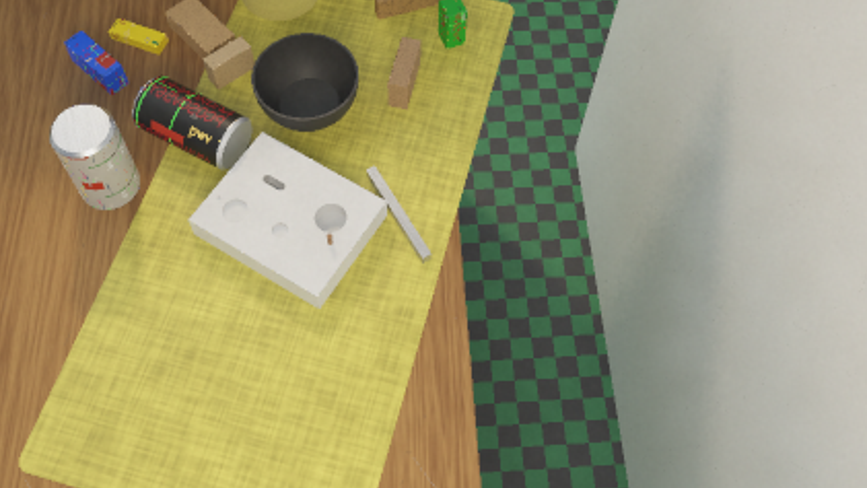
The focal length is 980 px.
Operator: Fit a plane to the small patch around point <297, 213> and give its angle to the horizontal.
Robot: 0 degrees.
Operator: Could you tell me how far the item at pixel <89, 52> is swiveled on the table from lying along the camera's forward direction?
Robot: 51 degrees.
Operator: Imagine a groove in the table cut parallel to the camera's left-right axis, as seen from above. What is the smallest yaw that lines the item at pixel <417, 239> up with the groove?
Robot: 59 degrees.
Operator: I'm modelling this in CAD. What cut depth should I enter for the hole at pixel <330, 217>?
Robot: 19 millimetres.
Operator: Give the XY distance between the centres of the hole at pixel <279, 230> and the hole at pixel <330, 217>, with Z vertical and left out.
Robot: 56 millimetres.
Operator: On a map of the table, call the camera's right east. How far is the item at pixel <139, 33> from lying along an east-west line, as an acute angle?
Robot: 21 degrees.
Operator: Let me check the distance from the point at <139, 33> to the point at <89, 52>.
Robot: 68 millimetres.
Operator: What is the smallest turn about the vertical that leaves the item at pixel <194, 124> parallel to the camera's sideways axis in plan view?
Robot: 29 degrees.
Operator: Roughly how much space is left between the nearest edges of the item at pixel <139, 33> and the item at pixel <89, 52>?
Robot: 28 millimetres.
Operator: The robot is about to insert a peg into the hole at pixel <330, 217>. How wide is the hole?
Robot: 35 millimetres.
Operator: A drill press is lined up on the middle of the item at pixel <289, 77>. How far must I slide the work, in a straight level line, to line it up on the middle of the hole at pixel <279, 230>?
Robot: 184 millimetres.
